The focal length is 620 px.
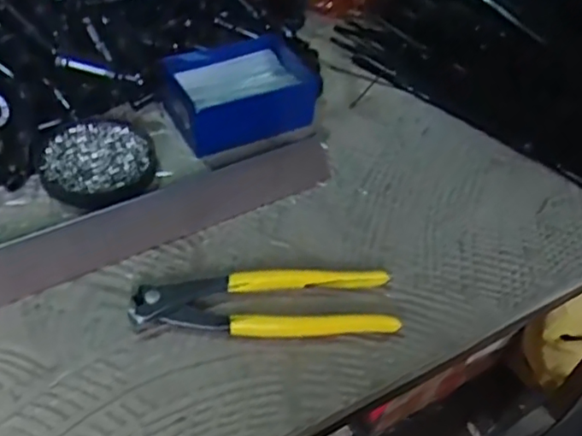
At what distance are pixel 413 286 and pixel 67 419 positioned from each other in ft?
0.763

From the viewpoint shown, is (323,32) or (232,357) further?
(323,32)

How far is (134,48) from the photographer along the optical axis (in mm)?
536

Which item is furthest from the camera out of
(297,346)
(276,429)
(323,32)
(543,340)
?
(543,340)

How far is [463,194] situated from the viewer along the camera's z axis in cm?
50.0

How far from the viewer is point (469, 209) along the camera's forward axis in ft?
1.593

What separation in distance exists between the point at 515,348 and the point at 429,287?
2.860ft

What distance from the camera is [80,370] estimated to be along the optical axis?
35.8 centimetres

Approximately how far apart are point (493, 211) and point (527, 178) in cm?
6.0

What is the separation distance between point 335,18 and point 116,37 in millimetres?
251

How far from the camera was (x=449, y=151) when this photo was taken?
533mm

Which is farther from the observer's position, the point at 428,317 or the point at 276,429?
the point at 428,317

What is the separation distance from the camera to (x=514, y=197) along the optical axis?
50.5 cm

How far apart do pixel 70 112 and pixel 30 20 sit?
0.091m

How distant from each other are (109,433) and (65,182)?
197mm

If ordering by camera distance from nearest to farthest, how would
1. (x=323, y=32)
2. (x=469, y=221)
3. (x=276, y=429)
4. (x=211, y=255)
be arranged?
(x=276, y=429) < (x=211, y=255) < (x=469, y=221) < (x=323, y=32)

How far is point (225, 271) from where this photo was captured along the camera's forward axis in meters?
0.420

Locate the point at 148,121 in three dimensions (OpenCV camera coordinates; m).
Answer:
(-0.122, -0.082, 0.534)

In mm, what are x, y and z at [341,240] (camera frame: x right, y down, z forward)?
(37, 16, 451)

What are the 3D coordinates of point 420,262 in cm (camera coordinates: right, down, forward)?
(9.3, 3.2, 44.6)

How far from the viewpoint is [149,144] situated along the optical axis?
1.599 feet

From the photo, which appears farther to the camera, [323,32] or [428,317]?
[323,32]

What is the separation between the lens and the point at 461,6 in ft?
2.021
